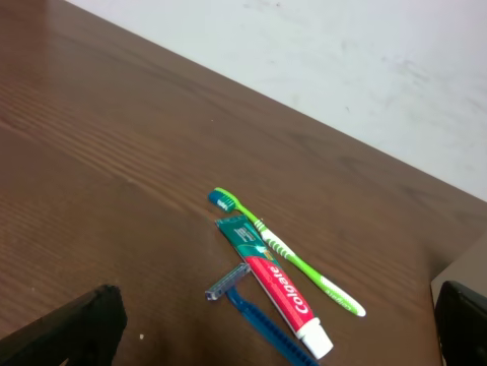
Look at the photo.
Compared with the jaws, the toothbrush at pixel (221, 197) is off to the left.
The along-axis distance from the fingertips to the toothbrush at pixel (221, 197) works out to 0.222 meters.
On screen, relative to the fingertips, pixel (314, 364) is lower.
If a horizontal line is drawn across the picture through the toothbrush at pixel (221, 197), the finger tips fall below it.
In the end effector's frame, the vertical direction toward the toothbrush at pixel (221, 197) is down.
